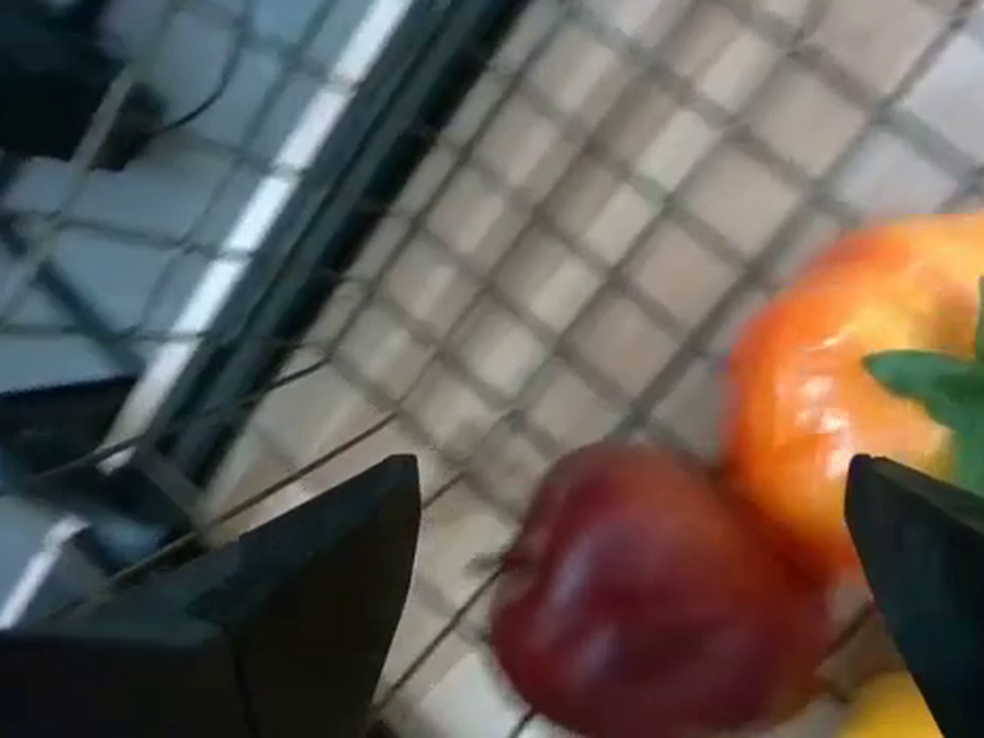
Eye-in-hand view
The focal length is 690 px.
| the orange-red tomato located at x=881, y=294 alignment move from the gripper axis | 4.7 cm to the right, 2.4 cm up |
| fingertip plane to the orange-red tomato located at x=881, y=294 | 2.9 cm |
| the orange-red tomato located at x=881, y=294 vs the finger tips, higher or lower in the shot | higher |
